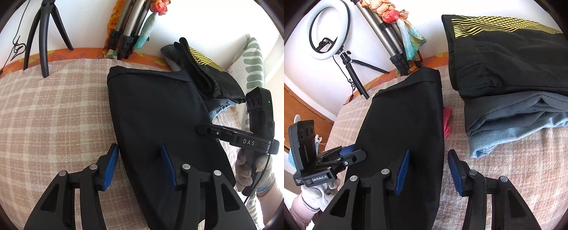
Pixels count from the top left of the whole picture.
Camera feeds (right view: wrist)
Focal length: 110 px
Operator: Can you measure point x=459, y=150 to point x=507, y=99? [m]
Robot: 0.087 meters
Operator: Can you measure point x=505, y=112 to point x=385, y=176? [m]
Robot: 0.101 meters
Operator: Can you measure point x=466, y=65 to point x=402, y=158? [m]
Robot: 0.097 meters
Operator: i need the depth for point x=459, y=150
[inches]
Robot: 5.1 inches
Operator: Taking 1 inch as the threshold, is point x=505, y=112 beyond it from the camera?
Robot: yes
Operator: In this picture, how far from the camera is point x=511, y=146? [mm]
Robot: 99 millimeters
